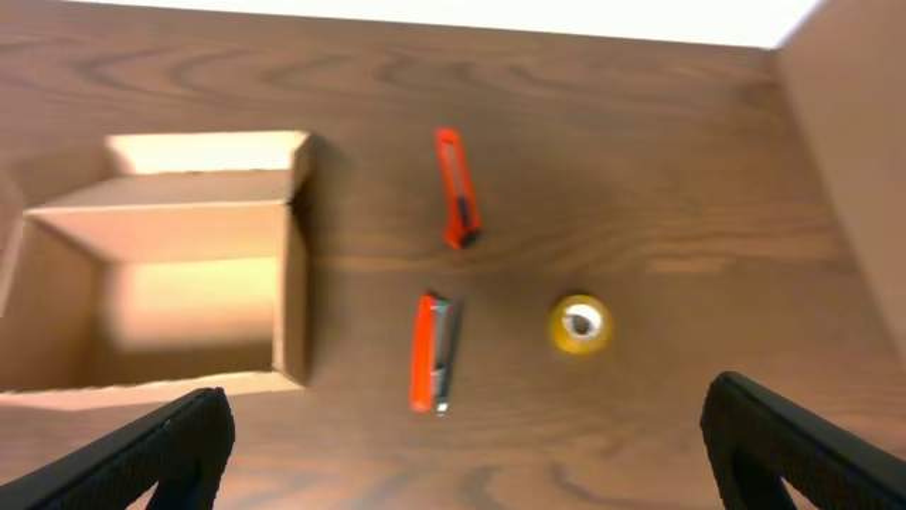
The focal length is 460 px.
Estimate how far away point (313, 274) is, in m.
0.453
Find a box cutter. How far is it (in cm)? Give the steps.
Position in the image: (439, 318)
Opposite edges: (425, 411), (441, 297)
Apparent size = sqrt((441 - 425)**2 + (411 - 297)**2) = 115 px
Actual size ~ 10.5 cm
Depth = focal length * actual size / apparent size = 460 * 10.5 / 115 = 42.0 cm
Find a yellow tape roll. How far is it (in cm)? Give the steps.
Position in the image: (581, 316)
Opposite edges: (549, 324), (612, 324)
Apparent size = 612 - 549 = 63 px
Actual size ~ 6.1 cm
Depth = focal length * actual size / apparent size = 460 * 6.1 / 63 = 44.5 cm
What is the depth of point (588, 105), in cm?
58.4
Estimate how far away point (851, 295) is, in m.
0.518
